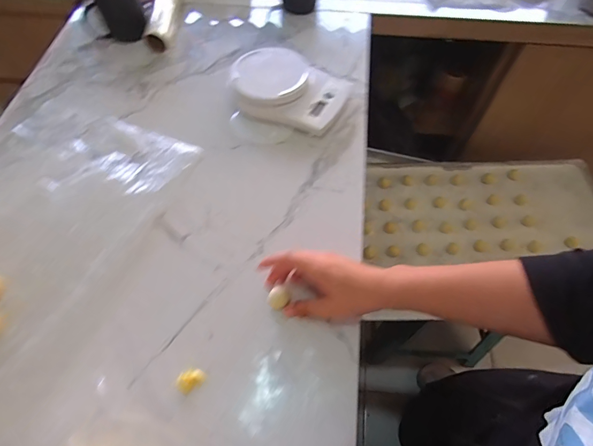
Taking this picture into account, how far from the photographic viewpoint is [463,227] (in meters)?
0.862

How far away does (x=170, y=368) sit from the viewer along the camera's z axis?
0.404m

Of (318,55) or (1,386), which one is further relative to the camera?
(318,55)

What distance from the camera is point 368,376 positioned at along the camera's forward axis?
1137 mm

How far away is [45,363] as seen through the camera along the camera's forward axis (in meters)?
0.393

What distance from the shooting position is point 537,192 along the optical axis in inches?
35.13

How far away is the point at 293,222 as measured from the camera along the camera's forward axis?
505 mm

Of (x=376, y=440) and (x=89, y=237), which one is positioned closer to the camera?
(x=89, y=237)

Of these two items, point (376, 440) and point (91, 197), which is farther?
point (376, 440)

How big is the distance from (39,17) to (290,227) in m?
0.809

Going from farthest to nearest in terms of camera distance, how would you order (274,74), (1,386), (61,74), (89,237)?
(61,74)
(274,74)
(89,237)
(1,386)

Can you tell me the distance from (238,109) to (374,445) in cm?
96.9

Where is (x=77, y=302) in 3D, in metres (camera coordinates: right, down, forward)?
(-0.260, 0.094, 0.440)

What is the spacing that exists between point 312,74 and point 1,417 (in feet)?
1.953

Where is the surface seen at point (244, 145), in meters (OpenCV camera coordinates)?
(-0.080, -0.121, 0.577)

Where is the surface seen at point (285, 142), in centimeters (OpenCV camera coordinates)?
(-1.7, -12.4, 57.5)

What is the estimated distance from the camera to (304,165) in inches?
21.52

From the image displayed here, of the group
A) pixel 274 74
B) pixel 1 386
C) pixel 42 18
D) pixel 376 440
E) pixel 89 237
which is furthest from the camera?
pixel 376 440

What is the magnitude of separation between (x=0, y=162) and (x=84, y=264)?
0.762 feet

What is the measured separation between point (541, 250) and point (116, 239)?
2.795 ft

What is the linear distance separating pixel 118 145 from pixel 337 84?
366 mm

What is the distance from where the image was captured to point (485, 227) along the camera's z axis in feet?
2.814

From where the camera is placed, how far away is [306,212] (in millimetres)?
512
